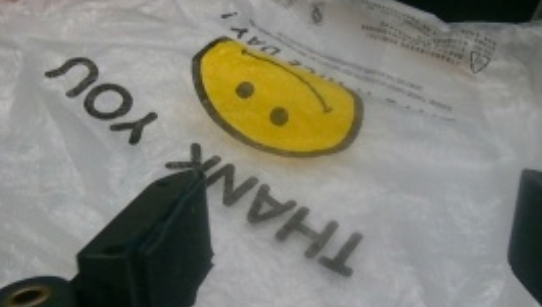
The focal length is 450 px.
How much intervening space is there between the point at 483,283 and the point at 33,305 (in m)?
0.219

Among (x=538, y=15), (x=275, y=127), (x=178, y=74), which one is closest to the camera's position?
(x=275, y=127)

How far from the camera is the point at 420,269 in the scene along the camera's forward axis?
22.6 cm

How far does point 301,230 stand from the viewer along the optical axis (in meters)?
0.241

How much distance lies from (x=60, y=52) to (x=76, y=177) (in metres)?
0.149

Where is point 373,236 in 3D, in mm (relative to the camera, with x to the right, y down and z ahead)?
(58, 46, 242)

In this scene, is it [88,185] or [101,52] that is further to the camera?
[101,52]

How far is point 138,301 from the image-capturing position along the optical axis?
0.069 meters

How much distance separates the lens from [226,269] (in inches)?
8.54

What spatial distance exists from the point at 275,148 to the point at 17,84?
181 mm

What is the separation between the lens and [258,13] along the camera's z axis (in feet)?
1.164

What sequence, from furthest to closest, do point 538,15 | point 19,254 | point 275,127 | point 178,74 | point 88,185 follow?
1. point 538,15
2. point 178,74
3. point 275,127
4. point 88,185
5. point 19,254

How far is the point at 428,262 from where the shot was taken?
23.0 centimetres

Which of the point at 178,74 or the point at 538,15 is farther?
the point at 538,15

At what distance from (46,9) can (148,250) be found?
1.363 feet

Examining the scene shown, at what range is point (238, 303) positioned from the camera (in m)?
0.202

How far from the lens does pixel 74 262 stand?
0.213 meters

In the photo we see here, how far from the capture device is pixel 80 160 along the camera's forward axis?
26.9cm

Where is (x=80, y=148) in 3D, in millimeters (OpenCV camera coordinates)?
(-110, -2, 277)

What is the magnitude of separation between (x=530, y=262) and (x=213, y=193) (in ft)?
0.629

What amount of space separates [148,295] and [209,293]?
0.465 ft

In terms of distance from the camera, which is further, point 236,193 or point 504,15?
point 504,15

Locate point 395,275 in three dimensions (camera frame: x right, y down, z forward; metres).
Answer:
(0.065, 0.063, 0.222)
